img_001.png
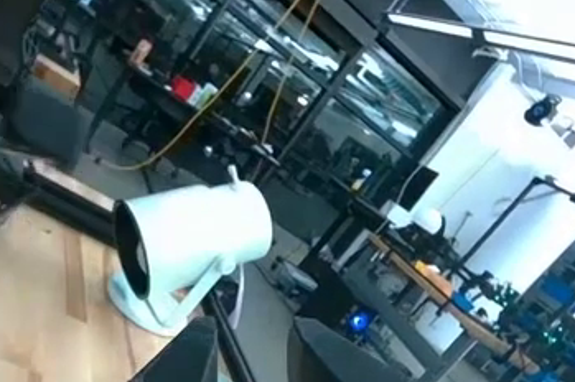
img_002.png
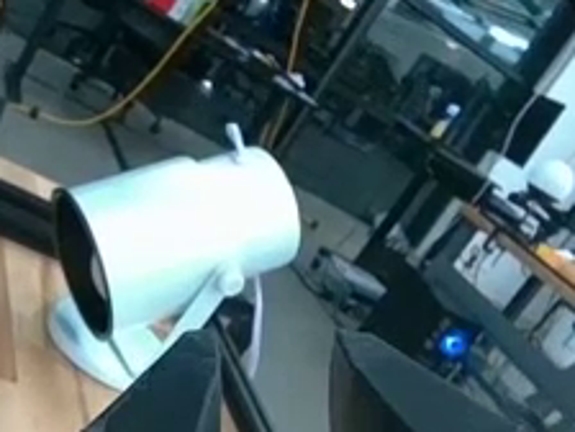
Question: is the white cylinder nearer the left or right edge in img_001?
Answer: left

